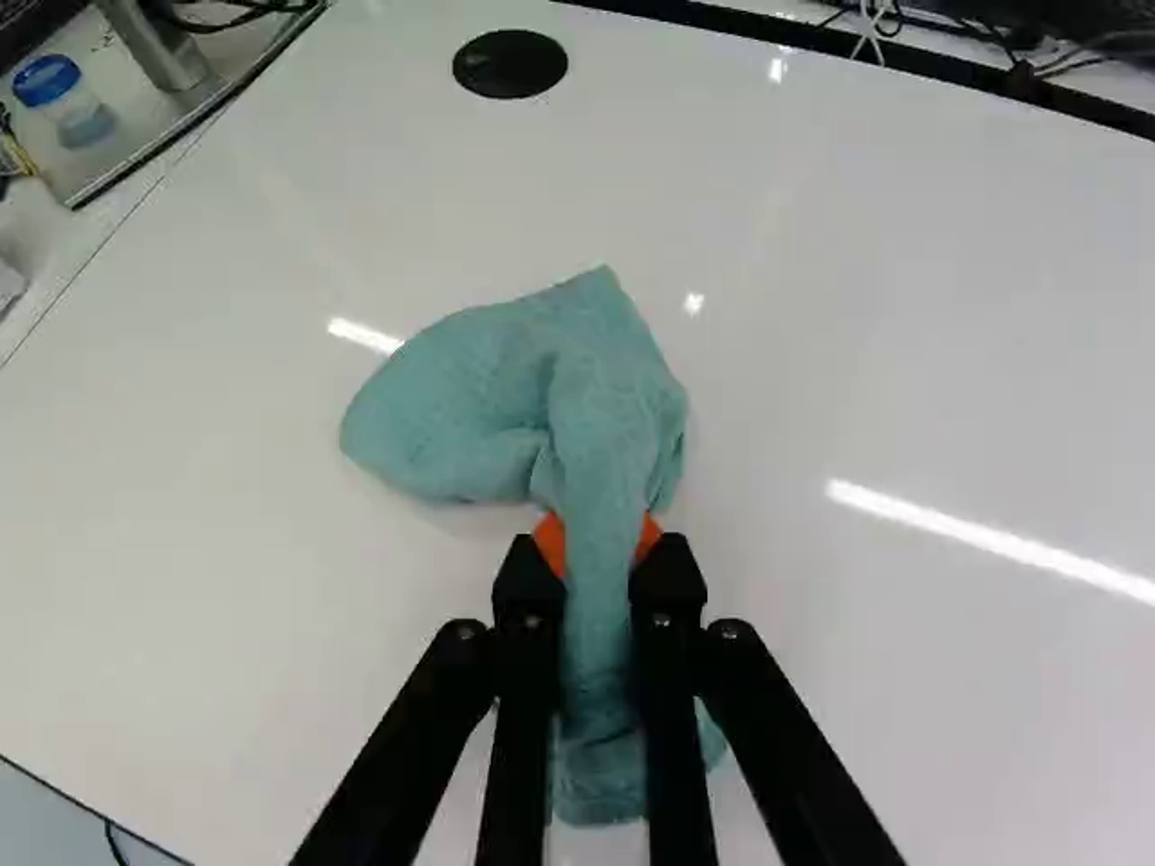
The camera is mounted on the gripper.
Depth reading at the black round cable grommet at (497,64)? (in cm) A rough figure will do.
33 cm

